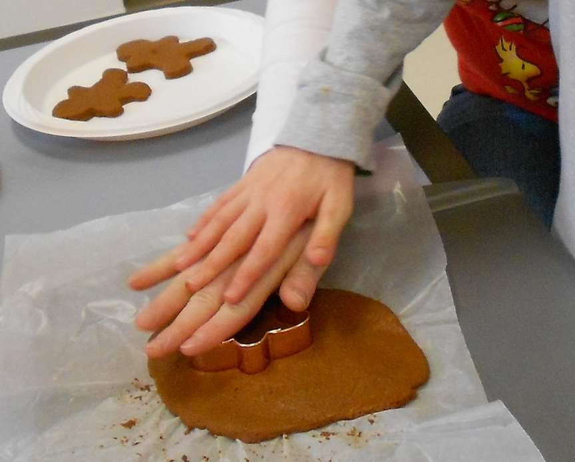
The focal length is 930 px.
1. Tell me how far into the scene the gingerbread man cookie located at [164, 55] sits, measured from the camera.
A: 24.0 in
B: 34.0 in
B
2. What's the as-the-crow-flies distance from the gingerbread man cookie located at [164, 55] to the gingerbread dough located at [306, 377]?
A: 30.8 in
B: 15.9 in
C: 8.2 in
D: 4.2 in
B
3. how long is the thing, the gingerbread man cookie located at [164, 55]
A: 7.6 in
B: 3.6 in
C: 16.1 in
B
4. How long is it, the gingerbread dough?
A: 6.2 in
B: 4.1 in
A
